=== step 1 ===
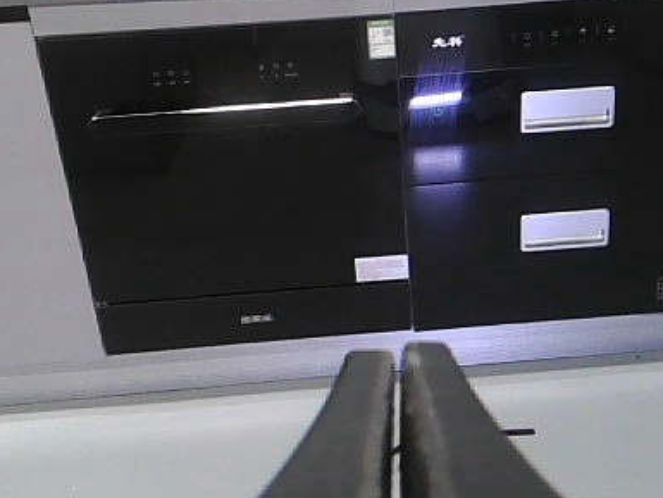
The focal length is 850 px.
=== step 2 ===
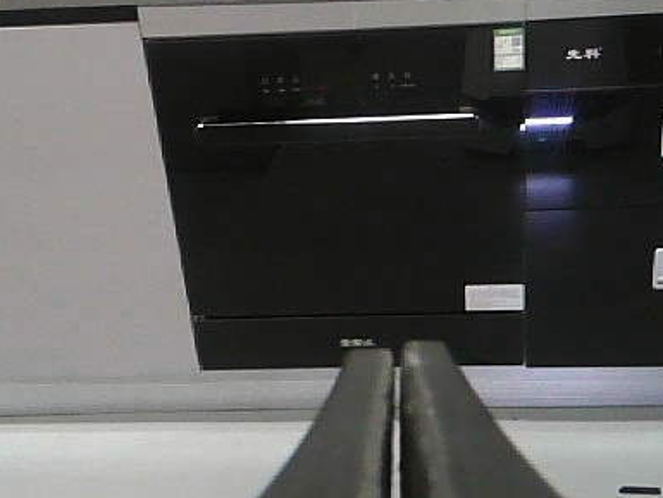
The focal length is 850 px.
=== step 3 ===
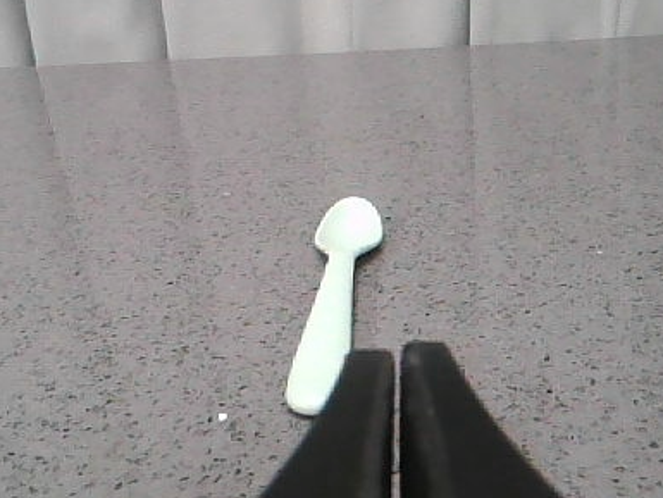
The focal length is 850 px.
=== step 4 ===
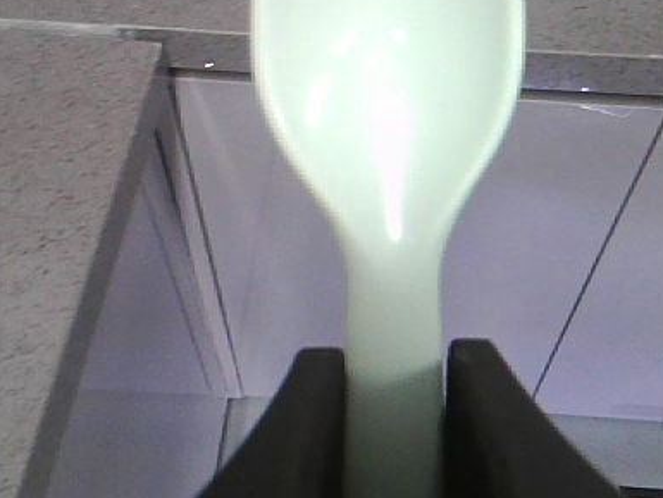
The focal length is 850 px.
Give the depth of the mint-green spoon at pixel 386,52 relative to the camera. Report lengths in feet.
0.5 feet
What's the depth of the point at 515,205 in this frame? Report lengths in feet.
2.5 feet
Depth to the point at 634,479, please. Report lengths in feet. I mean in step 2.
4.6 feet
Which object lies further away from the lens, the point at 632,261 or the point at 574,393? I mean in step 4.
the point at 574,393
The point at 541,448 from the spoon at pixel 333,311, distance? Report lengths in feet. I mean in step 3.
0.3 feet
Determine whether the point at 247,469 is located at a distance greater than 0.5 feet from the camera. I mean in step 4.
no
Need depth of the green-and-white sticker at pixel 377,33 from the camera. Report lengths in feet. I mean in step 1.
4.5 feet
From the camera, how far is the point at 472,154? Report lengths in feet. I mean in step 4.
0.4 feet
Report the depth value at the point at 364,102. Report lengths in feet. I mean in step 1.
4.7 feet
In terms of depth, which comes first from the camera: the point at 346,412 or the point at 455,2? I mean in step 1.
the point at 346,412
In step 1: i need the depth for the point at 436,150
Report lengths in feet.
4.8 feet
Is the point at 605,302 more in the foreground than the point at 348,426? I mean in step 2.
no
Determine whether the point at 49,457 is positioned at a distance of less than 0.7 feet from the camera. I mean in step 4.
no
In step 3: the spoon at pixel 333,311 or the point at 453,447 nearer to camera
the point at 453,447
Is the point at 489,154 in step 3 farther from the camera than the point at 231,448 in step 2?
no
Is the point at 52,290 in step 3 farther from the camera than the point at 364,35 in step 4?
yes
